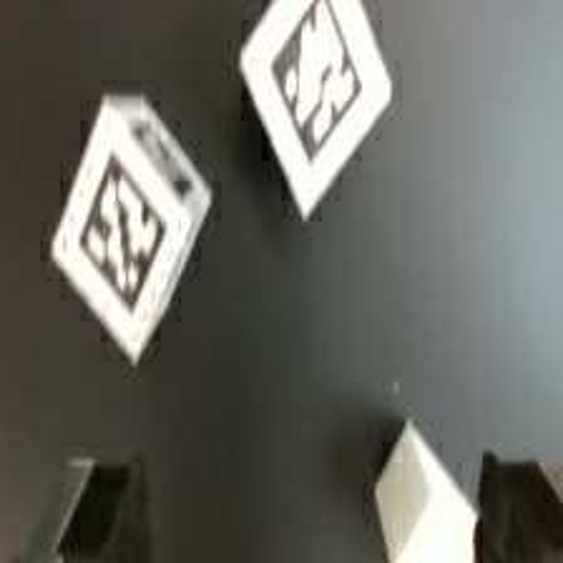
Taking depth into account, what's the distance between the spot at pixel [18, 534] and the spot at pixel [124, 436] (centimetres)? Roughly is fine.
5 cm
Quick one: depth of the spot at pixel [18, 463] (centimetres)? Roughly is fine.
16 cm
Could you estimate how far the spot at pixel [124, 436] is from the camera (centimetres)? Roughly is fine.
16 cm
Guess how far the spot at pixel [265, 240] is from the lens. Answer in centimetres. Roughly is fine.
15 cm
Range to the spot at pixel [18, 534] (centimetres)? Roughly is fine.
17 cm
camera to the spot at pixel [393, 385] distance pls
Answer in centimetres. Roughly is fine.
16 cm
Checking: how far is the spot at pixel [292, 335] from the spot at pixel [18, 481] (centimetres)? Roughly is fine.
12 cm
